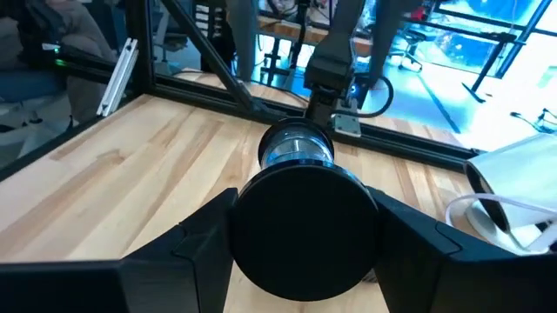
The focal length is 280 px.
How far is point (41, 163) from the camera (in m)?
0.374
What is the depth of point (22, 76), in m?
1.149
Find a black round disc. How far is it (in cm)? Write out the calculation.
Pixel: (305, 212)
Opposite edges: (231, 230), (376, 230)
Size in the image = 376 − 231 = 145 px
Actual size ≈ 4.3 cm
Depth = focal length × actual size ÷ size in the image = 280 × 4.3 ÷ 145 = 8.3 cm
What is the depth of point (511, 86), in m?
3.392
